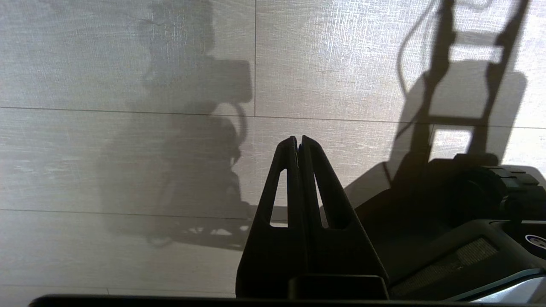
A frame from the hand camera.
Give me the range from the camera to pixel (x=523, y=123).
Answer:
about 42.7 centimetres
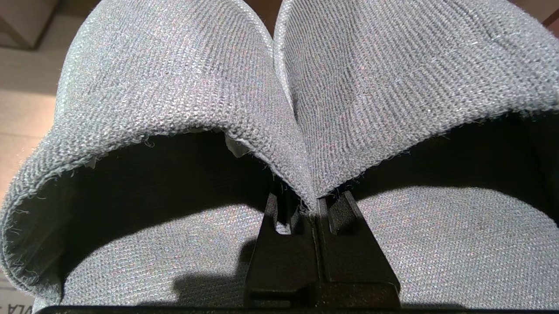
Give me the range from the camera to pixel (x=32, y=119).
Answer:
about 69.4 centimetres
